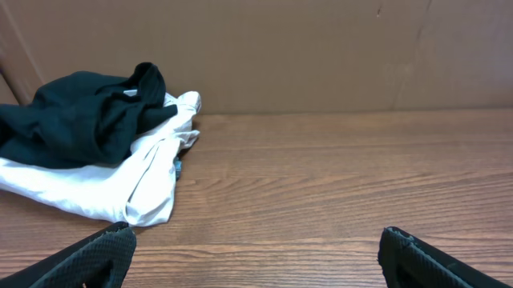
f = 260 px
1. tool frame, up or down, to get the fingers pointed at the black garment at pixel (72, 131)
Down
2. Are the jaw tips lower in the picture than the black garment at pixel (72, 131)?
Yep
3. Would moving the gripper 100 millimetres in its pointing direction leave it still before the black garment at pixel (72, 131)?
Yep
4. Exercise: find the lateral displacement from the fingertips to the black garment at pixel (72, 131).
0.218 metres left
